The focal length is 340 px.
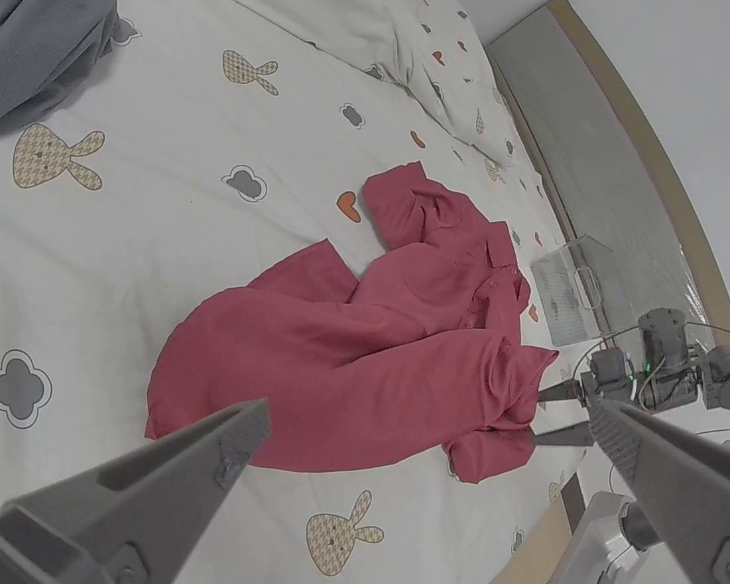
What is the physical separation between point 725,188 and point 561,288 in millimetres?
767

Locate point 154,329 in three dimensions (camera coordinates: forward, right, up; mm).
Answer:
(254, -164, -33)

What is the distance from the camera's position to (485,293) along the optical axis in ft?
1.53

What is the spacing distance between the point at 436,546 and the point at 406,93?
0.74 metres

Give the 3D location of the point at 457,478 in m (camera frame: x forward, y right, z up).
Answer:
(0.398, 0.106, -0.235)

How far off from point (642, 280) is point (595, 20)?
1.07m

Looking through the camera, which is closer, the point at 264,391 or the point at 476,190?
the point at 264,391

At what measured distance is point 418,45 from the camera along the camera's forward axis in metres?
0.57

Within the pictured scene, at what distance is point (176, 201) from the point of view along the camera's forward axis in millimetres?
289

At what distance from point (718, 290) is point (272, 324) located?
1211 mm

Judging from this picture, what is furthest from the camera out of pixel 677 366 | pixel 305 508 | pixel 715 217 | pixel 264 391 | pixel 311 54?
pixel 715 217

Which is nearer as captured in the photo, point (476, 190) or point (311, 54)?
point (311, 54)

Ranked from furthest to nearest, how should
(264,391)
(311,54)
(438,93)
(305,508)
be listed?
(438,93) → (311,54) → (305,508) → (264,391)

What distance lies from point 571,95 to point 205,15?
1.16m

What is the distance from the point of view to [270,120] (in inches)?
15.05

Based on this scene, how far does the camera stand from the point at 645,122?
2.690 feet

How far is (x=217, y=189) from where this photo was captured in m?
0.32

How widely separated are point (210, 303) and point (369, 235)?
0.788ft

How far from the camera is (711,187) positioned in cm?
73.0

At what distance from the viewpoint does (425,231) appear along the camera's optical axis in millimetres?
411

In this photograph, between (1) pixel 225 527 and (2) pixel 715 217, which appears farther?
(2) pixel 715 217

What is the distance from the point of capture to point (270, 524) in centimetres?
26.1

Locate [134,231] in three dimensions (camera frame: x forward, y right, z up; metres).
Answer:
(0.260, -0.192, 0.044)
